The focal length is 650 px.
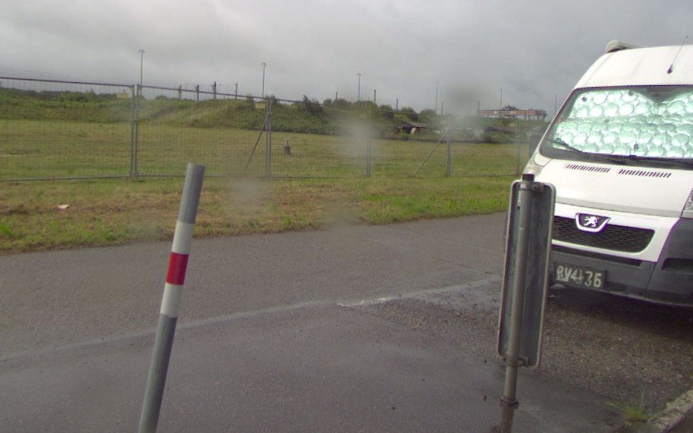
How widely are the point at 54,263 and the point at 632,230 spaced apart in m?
5.06

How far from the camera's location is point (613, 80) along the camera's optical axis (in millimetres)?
6884

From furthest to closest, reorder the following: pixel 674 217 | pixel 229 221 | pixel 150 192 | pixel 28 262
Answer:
pixel 150 192 > pixel 229 221 > pixel 28 262 > pixel 674 217

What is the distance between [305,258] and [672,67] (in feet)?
13.2

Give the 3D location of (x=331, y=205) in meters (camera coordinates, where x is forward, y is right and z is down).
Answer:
(11.24, -0.28, -0.19)

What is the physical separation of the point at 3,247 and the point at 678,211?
6096 millimetres

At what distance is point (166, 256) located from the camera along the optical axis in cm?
663

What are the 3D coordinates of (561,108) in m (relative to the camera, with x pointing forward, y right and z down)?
(6.87, 2.14, -1.06)

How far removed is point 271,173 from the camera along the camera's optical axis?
17.3m

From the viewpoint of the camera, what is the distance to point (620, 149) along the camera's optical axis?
6.21 metres

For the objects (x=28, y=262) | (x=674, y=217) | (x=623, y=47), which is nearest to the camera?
(x=674, y=217)

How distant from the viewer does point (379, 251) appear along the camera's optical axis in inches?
310

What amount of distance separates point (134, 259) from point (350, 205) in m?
5.40

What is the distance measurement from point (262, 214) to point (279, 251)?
1967mm

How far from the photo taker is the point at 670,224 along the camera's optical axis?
17.7ft

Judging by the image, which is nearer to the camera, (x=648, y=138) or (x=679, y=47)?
(x=648, y=138)

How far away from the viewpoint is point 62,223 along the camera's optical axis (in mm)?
7596

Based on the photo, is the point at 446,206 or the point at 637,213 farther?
the point at 446,206

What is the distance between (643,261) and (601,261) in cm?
36

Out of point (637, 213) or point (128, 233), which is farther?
point (128, 233)

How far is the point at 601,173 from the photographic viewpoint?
5950 mm

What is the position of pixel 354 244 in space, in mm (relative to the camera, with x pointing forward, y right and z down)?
(8184, 72, 327)

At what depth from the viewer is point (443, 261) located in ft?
24.8
